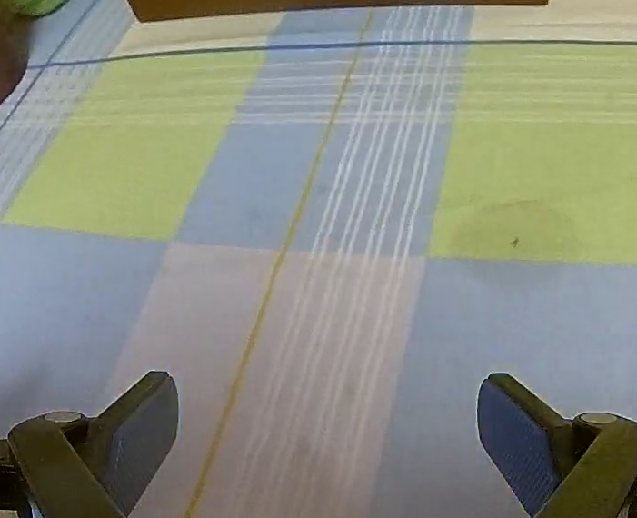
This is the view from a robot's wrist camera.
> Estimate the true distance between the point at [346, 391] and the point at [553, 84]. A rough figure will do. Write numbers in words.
Twenty-three centimetres
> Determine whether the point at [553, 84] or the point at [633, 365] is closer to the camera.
The point at [633, 365]
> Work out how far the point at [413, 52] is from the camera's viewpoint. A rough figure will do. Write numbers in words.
Forty-three centimetres
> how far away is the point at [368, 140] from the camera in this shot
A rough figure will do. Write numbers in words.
Forty centimetres
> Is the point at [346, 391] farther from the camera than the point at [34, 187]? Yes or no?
No
